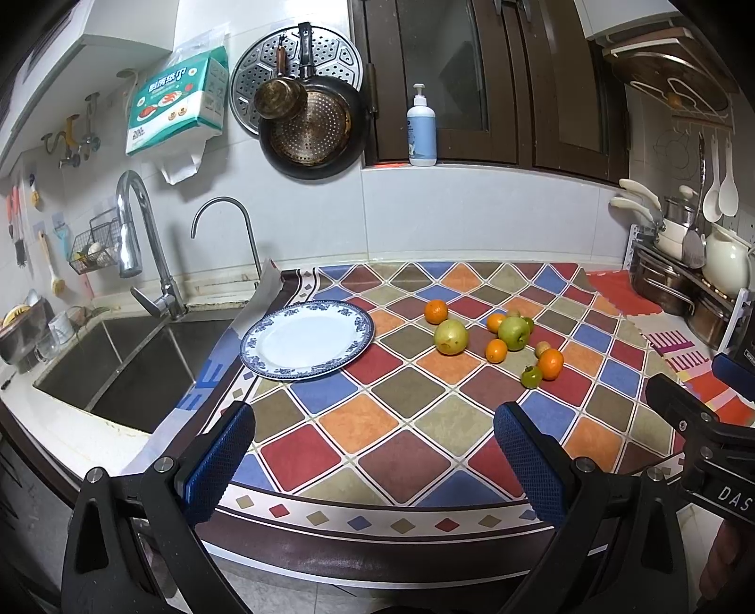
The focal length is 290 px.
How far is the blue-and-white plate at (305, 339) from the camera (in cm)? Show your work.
Real size ≈ 21.7 cm
Edge pixels: (240, 353), (374, 327)
Size in pixels = sqrt((374 - 240)^2 + (353 - 327)^2) = 136 px
Distance from the camera = focal length * real size / size in pixels = 290 * 21.7 / 136 = 46.3 cm
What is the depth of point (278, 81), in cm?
35.9
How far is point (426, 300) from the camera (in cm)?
55.1
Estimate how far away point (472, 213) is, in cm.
57.3
